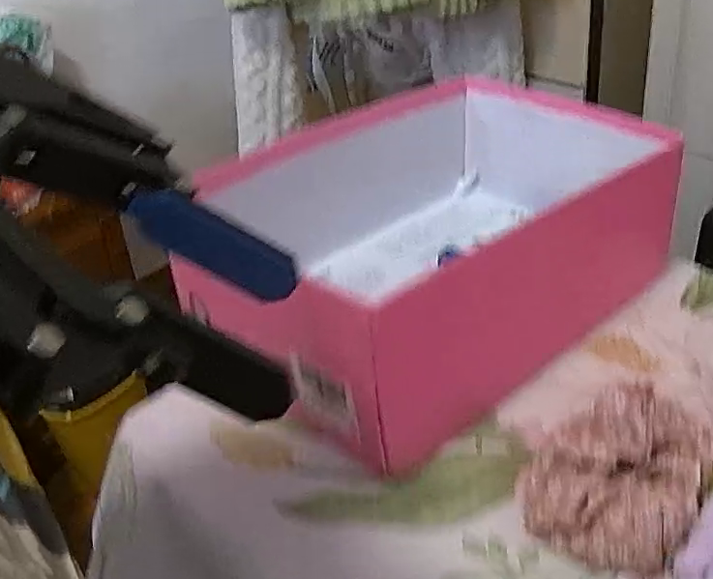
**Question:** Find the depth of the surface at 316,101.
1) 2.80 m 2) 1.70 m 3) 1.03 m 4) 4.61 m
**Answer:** 2

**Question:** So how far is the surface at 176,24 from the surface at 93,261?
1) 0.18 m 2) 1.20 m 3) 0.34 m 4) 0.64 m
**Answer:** 4

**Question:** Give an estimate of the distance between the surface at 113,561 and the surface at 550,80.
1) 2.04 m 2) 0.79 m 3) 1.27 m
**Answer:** 3

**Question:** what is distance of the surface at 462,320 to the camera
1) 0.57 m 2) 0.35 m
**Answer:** 2

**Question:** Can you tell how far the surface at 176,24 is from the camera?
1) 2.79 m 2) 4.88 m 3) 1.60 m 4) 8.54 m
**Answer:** 3

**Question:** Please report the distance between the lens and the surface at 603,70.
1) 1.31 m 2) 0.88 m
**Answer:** 1

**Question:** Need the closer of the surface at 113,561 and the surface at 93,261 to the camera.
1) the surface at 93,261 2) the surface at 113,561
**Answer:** 2

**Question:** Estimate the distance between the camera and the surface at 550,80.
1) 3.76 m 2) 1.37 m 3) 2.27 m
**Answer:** 2

